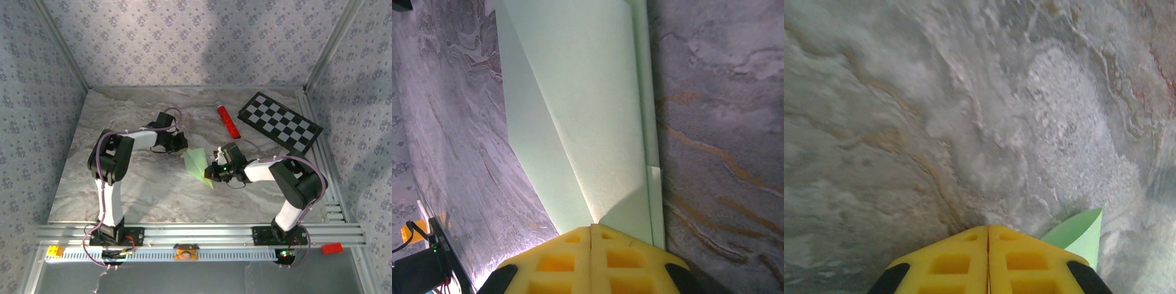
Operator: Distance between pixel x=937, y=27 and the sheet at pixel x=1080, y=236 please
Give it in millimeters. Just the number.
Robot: 108
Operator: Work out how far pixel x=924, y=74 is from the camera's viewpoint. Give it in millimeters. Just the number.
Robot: 68
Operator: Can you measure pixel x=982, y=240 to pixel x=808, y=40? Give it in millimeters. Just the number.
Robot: 69
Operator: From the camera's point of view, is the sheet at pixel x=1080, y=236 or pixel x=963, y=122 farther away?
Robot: sheet at pixel x=1080, y=236
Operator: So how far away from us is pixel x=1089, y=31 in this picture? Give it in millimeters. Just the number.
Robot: 110
